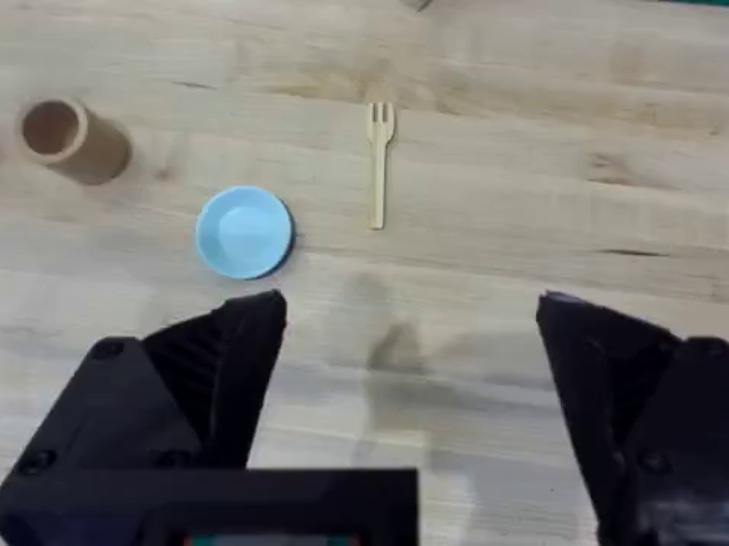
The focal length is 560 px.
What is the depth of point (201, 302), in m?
0.46
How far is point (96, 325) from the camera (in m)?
0.46
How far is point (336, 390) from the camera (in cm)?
45.0
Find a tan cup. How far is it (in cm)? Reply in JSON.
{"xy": [66, 137], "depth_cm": 45.8}
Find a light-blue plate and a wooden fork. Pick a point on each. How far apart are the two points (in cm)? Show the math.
Light-blue plate: at (245, 232), depth ≈ 46.3 cm
Wooden fork: at (378, 181), depth ≈ 47.0 cm
Gap in the image plane ≈ 11.9 cm
Depth gap = 47.0 - 46.3 = 0.7 cm
Straight-line distance = √(gap in the image plane² + depth gap²) = √(11.9² + 0.7²) = 11.9 cm
